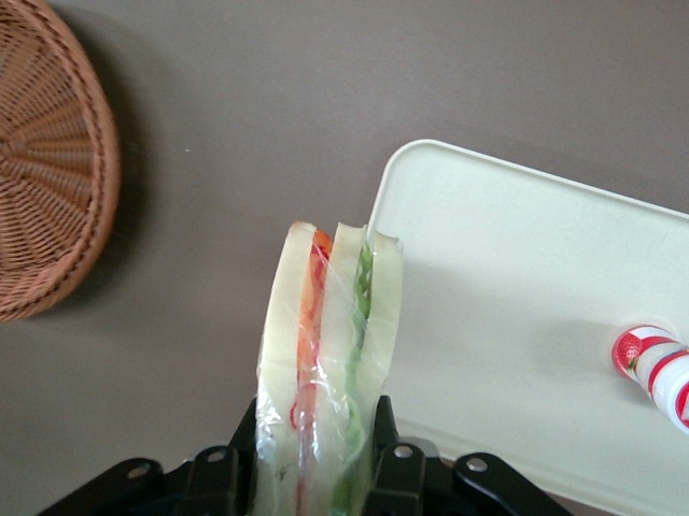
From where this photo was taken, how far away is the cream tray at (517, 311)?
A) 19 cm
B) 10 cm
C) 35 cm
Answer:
C) 35 cm
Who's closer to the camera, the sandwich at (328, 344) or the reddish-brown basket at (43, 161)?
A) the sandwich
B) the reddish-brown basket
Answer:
A) the sandwich
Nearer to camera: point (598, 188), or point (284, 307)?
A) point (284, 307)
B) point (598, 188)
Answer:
A) point (284, 307)
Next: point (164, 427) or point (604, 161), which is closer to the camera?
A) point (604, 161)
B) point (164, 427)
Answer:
A) point (604, 161)
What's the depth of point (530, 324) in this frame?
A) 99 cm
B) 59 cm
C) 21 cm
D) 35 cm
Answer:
D) 35 cm
